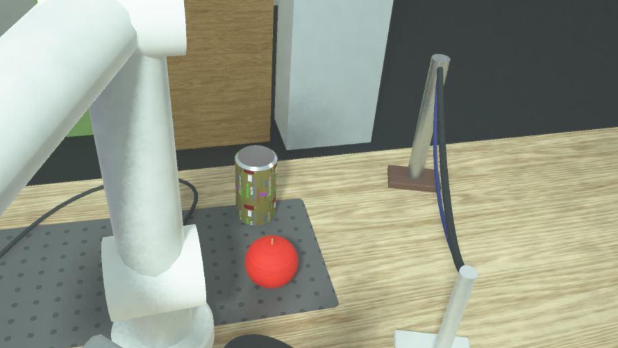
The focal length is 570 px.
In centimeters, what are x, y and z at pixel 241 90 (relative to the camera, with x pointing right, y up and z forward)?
(-25.8, 31.8, 215.9)

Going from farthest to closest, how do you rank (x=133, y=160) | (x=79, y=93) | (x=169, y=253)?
(x=169, y=253) → (x=133, y=160) → (x=79, y=93)

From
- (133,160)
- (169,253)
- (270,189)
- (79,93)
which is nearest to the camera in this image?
(79,93)

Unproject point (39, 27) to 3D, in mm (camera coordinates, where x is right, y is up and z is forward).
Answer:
(-187, 102, 393)

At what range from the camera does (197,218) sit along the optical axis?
0.942 meters

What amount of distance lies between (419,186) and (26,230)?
66.3 centimetres

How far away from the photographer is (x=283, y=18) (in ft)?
6.884

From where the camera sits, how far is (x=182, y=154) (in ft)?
7.334

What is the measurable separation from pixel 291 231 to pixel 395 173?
0.243m

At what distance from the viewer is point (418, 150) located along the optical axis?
99.9cm

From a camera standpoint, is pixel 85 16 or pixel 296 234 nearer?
pixel 85 16

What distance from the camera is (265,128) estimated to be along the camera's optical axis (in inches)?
90.35

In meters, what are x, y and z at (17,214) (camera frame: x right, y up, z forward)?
(-0.476, -0.066, 0.923)

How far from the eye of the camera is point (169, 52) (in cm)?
48.4

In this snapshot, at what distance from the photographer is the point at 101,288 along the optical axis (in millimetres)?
814

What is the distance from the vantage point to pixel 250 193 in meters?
0.890

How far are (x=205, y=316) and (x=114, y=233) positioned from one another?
0.200m

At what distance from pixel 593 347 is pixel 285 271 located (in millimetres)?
442

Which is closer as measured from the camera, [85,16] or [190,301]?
[85,16]

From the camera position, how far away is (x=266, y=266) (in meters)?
0.789

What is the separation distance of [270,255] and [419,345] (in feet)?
0.768

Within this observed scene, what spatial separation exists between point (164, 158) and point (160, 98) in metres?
0.064

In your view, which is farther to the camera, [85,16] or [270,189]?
[270,189]
